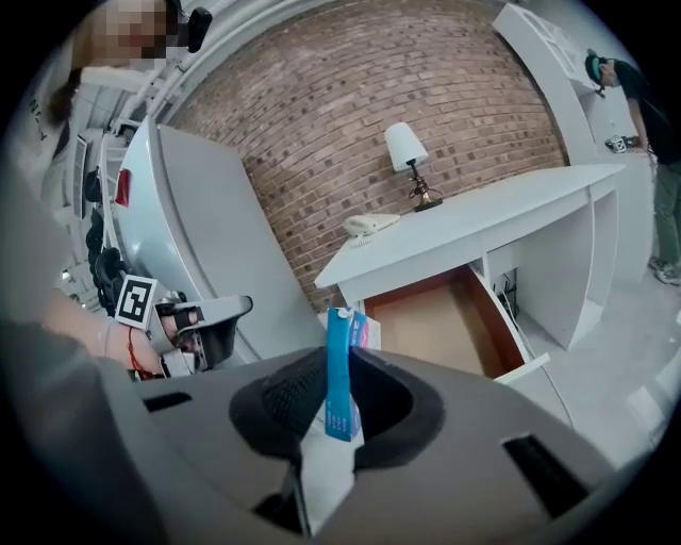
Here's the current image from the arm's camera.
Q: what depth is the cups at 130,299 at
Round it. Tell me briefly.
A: I'd need a view that shows the cups, and this one doesn't.
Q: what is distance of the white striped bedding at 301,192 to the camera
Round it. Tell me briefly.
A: I can't tell, because I don't see any white striped bedding.
